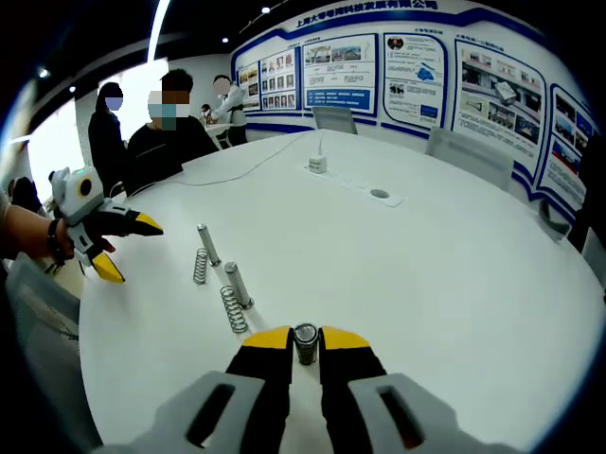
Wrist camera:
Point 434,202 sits 36.0 cm from the camera.
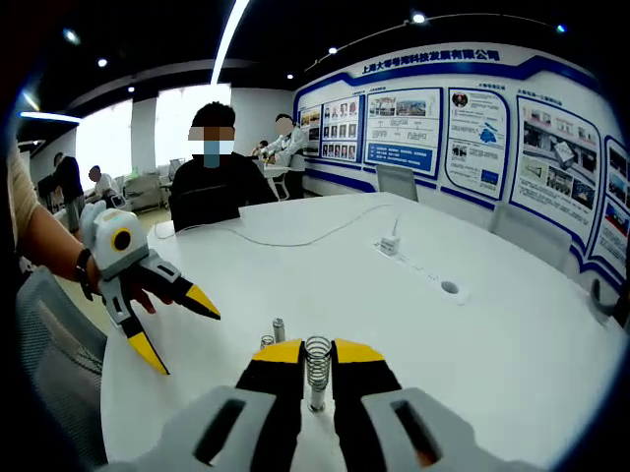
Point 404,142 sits 212.0 cm from the camera.
